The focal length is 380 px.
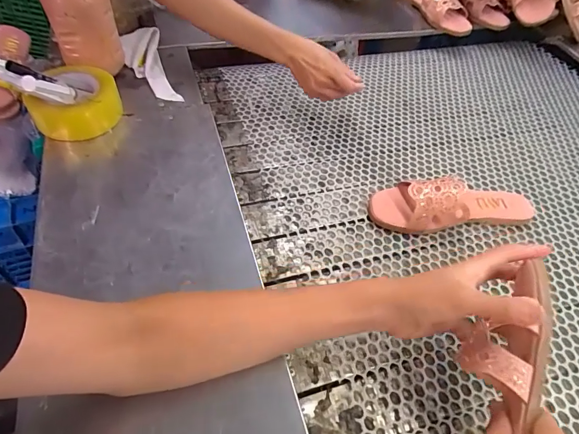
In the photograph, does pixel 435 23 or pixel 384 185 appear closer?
pixel 384 185

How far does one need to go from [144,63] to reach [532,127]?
740 mm

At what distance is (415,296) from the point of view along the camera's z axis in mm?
353

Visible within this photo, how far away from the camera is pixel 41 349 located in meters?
0.26

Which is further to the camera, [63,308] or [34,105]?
[34,105]

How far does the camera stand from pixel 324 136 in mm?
668

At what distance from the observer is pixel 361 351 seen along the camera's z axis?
1.404ft

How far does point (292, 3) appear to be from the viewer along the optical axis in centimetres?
98.8

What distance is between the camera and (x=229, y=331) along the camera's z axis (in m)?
0.34

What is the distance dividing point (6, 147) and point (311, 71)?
0.53 meters

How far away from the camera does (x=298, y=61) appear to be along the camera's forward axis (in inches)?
24.42

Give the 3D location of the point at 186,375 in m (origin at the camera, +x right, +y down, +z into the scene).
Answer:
(-0.089, 0.137, 0.330)

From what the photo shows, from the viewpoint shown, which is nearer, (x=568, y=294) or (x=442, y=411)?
(x=442, y=411)

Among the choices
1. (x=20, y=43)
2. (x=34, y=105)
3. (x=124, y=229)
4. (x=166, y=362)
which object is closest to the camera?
(x=166, y=362)

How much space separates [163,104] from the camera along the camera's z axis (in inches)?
25.10

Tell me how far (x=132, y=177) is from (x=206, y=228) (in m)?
0.14

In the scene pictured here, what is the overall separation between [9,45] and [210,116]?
44.1 centimetres

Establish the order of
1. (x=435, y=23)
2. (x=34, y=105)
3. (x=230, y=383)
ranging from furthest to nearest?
(x=435, y=23), (x=34, y=105), (x=230, y=383)

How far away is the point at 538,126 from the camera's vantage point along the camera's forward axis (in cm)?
75.1

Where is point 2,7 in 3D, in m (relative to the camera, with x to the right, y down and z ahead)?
(-0.954, -0.697, 1.272)

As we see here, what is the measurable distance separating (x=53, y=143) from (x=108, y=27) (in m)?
0.20

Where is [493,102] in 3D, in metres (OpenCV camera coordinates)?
(0.421, -0.236, 0.788)

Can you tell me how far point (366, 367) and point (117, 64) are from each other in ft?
2.04
